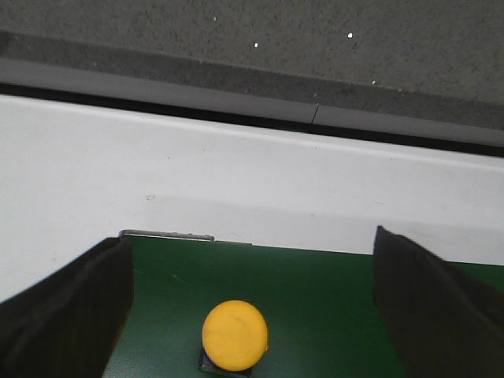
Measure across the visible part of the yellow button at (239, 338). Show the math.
Real size ~ 3.9 cm
Opposite edges: (201, 338), (268, 339)
Apparent size = sqrt((268 - 201)**2 + (339 - 338)**2) = 67 px
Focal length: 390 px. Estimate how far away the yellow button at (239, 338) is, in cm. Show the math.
Distance from the camera = focal length * real size / apparent size = 390 * 3.9 / 67 = 22.7 cm
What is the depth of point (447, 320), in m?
0.079
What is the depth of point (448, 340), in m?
0.078
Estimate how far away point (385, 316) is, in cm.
10.6
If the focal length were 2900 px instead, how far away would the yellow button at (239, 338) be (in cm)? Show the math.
Distance from the camera = focal length * real size / apparent size = 2900 * 3.9 / 67 = 168.8 cm
